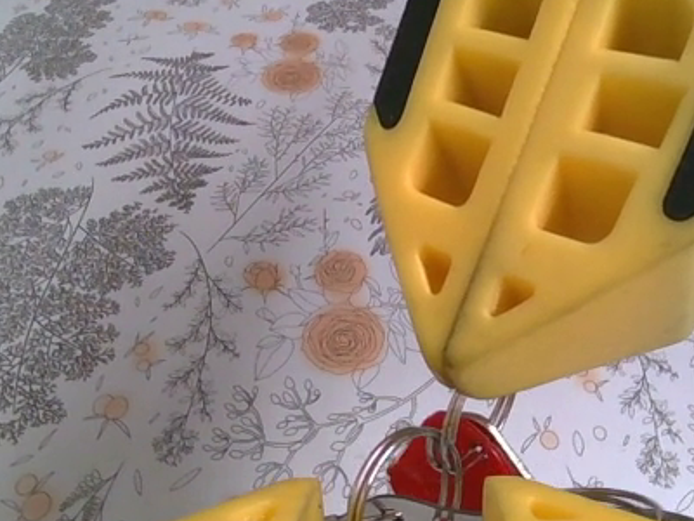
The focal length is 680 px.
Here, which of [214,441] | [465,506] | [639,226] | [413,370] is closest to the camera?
[639,226]

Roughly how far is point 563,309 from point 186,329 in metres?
0.265

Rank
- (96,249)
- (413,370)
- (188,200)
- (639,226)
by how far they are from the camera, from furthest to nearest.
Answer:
(188,200)
(96,249)
(413,370)
(639,226)

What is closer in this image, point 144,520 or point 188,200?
point 144,520

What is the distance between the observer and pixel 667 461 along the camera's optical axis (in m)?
0.276

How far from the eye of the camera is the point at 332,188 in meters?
0.388

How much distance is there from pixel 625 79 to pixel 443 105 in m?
0.024

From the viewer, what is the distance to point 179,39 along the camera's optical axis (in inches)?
19.43

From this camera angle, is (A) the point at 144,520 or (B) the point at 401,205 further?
(A) the point at 144,520

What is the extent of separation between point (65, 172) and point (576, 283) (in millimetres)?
375

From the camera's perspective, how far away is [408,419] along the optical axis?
29.2 centimetres

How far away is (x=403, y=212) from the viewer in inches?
3.75

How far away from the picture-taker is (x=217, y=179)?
394 millimetres

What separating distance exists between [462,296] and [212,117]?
370 millimetres

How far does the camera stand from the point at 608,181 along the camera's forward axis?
8.3cm

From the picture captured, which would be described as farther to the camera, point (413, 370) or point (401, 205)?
point (413, 370)

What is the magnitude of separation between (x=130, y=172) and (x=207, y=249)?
0.080 meters

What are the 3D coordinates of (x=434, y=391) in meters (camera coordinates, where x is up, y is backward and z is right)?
(-0.058, -0.300, 0.039)

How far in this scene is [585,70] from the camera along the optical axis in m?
0.084

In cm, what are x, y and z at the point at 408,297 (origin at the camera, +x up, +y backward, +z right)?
(-0.5, -9.4, 0.9)

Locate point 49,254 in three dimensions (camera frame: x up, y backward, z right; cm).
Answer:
(0.3, -35.8, -15.3)

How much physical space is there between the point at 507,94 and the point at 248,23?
1.480 ft

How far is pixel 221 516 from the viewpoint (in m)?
0.079
